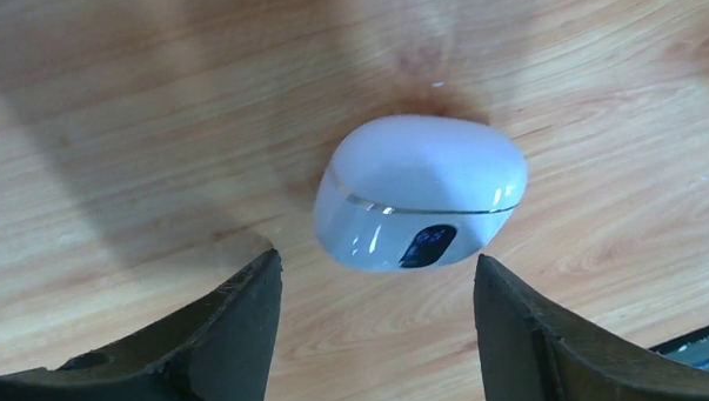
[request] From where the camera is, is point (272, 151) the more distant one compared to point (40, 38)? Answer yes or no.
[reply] Yes.
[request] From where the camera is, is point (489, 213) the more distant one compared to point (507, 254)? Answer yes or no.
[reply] No.
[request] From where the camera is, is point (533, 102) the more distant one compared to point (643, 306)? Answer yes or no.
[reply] No.
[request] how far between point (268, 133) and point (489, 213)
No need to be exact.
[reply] 6 cm.
